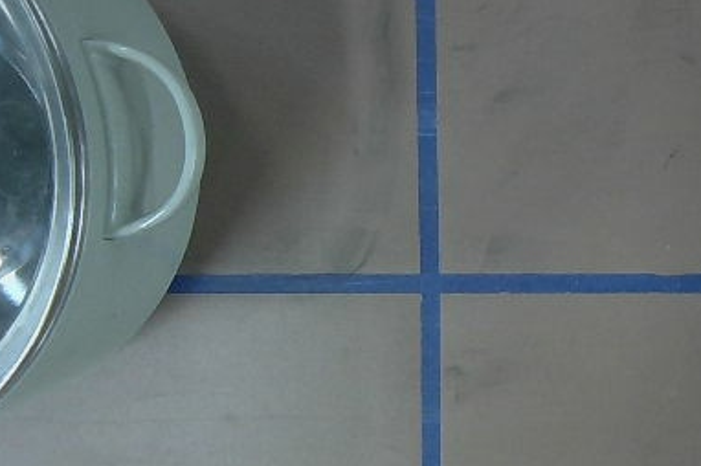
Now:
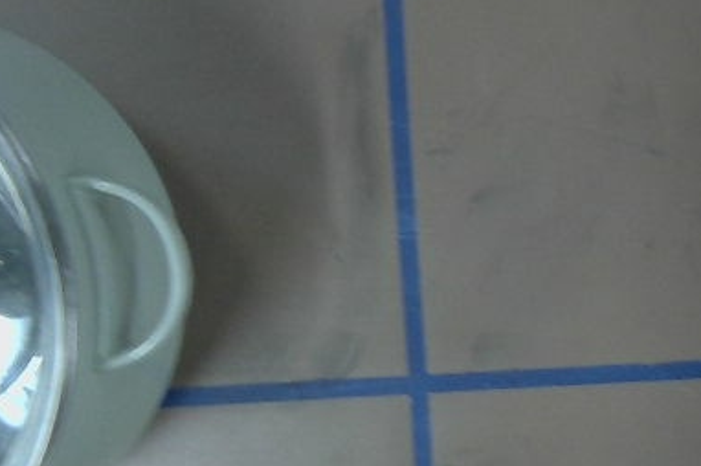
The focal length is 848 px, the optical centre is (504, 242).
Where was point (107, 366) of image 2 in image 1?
[118, 234]
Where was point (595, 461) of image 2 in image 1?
[604, 371]
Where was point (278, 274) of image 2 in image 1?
[294, 164]
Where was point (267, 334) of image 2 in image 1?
[280, 225]
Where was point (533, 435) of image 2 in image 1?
[543, 341]
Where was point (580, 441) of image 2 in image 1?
[591, 350]
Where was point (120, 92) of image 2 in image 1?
out of view
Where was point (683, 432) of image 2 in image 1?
[695, 346]
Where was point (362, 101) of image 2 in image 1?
out of view
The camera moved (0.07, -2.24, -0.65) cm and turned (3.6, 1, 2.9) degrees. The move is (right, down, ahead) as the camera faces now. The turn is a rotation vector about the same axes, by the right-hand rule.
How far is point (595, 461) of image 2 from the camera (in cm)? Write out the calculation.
Same point in image 1: (604, 371)
Lens distortion: small
Corrected for the turn = (604, 371) rotated by (-3.6, -1, -2.9) degrees = (598, 421)
Disparity in y = 421 - 461 = -40 px
Pixels from centre = 421 - 242 = 179 px
Depth = (focal length · move down - pixels from centre · move ahead) / disparity = (848 · (-2.24) - 179 · (-0.65)) / (-40) = (-1899.52 - (-116.35)) / (-40) = -1783.17 / (-40) = 44.6 cm
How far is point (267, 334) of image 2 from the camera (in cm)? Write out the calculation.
Same point in image 1: (280, 225)
Lens distortion: small
Corrected for the turn = (280, 225) rotated by (-3.6, -1, -2.9) degrees = (265, 290)
Disparity in y = 290 - 334 = -44 px
Pixels from centre = 290 - 242 = 48 px
Depth = (focal length · move down - pixels from centre · move ahead) / disparity = (848 · (-2.24) - 48 · (-0.65)) / (-44) = (-1899.52 - (-31.2)) / (-44) = -1868.32 / (-44) = 42.5 cm
